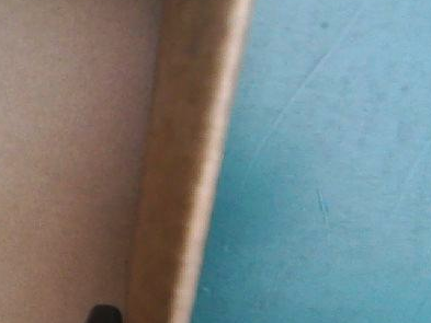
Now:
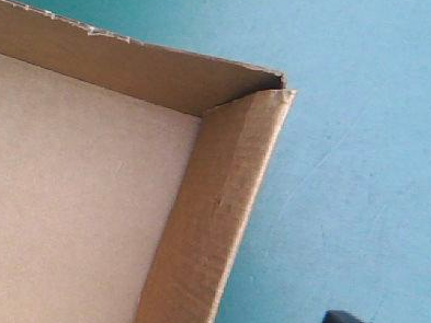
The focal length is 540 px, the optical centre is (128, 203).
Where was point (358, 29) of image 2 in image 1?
out of view
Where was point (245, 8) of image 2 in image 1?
out of view
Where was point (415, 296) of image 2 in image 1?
out of view
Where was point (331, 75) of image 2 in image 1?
out of view
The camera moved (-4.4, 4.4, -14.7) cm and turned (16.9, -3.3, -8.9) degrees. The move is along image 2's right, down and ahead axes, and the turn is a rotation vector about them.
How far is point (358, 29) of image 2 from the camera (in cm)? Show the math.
In image 1: out of view, so can't triangulate
Estimated depth ≈ 31.6 cm
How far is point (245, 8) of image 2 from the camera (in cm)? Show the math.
In image 1: out of view, so can't triangulate
Estimated depth ≈ 32.7 cm
